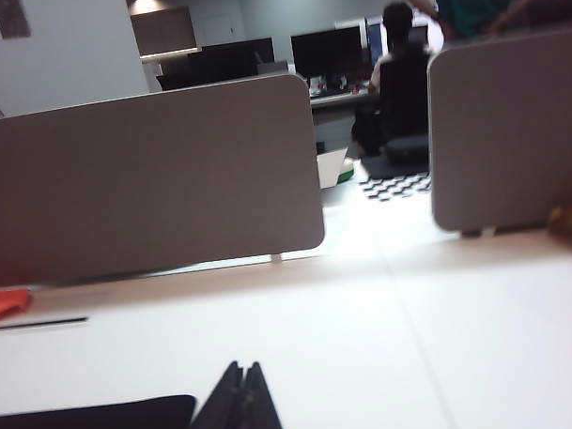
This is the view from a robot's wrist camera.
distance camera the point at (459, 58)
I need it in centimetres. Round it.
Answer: 67 cm
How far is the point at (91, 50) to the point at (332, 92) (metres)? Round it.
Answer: 1.97 m
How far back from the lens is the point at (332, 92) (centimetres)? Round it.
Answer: 364 cm
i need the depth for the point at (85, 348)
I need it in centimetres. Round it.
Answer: 65 cm
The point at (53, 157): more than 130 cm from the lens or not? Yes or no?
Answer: no
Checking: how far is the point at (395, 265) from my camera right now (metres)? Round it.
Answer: 0.75 m
